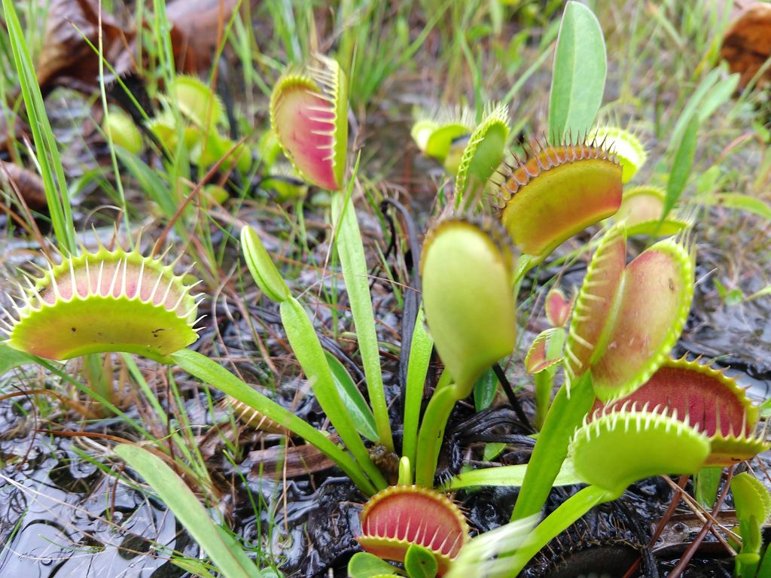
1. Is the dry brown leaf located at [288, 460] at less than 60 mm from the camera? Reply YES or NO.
NO
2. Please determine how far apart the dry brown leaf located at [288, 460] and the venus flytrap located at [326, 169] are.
56 mm
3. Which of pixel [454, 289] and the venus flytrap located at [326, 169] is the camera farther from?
The venus flytrap located at [326, 169]
